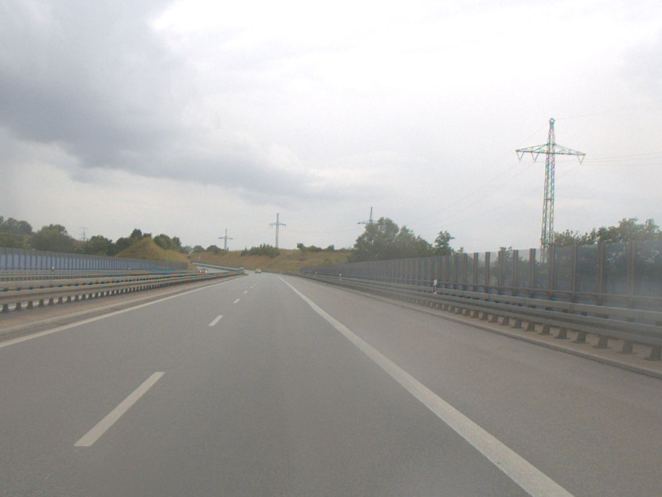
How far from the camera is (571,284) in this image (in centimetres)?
2511

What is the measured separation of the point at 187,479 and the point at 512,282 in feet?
84.1

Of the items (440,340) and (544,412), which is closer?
(544,412)

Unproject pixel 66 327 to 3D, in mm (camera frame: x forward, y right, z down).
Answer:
(23823, -6800, 1946)

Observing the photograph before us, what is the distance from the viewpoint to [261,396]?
1153cm

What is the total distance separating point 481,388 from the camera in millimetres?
12764

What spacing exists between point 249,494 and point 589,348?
13.4 meters

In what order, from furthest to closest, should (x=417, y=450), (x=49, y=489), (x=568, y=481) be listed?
(x=417, y=450)
(x=568, y=481)
(x=49, y=489)

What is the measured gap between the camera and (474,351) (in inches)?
733

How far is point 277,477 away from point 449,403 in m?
4.53

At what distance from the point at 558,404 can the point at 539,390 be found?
1.40m

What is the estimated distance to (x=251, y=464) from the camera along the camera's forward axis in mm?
7334

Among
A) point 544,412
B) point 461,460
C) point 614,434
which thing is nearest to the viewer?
point 461,460

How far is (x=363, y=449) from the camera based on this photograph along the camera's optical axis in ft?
26.6

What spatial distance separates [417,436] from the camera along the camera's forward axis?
8831 mm

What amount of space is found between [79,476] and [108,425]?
7.35 ft

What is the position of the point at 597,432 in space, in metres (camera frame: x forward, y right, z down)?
(9.34, 2.64, 1.74)

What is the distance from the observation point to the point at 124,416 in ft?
31.9

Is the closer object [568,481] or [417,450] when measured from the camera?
[568,481]

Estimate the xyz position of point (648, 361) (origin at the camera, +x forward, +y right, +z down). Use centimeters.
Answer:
(1612, 541, 184)

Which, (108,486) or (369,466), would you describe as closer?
(108,486)

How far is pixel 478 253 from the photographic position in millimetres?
37087

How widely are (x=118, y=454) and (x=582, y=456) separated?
3.90m
